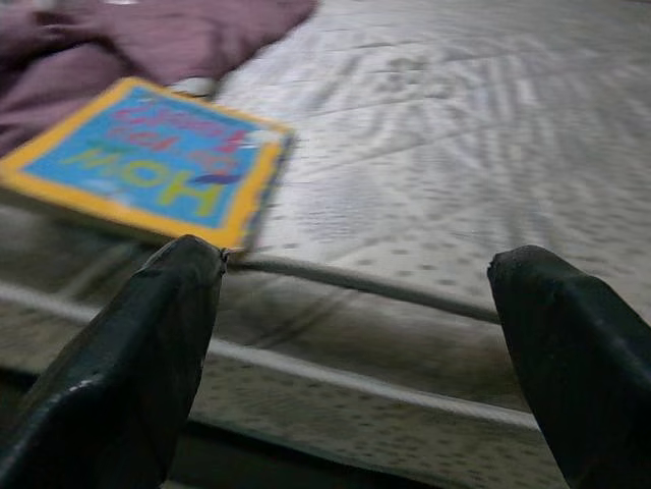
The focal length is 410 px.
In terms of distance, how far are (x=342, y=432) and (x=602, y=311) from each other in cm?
30.5

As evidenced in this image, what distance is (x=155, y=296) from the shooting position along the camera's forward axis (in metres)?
0.069

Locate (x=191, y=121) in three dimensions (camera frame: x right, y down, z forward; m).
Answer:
(-0.124, -0.111, 0.383)

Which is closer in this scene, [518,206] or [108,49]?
[518,206]

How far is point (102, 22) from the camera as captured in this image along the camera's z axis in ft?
1.359

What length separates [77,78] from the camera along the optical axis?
1.201 ft

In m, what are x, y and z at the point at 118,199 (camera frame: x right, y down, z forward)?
(-0.142, -0.029, 0.284)

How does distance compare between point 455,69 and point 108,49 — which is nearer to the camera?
point 108,49

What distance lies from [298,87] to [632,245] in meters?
0.385

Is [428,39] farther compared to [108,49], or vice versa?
[428,39]

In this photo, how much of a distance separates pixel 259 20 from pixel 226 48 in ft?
0.549

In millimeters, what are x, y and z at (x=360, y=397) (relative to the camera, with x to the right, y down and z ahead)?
(25, 112, 298)

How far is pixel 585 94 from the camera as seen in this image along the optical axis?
1.930 feet

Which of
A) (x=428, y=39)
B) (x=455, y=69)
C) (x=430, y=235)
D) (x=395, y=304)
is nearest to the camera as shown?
(x=395, y=304)

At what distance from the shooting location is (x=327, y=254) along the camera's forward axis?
0.293 m

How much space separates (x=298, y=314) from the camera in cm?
27.8

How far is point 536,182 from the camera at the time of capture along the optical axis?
0.389 m

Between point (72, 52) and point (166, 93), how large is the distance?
8.2 cm

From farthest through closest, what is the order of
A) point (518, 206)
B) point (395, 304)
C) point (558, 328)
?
point (518, 206), point (395, 304), point (558, 328)

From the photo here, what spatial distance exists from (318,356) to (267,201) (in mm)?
128

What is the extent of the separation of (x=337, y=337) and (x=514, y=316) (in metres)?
0.195

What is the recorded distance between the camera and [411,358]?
27.1 cm

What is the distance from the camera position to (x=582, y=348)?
0.218 ft
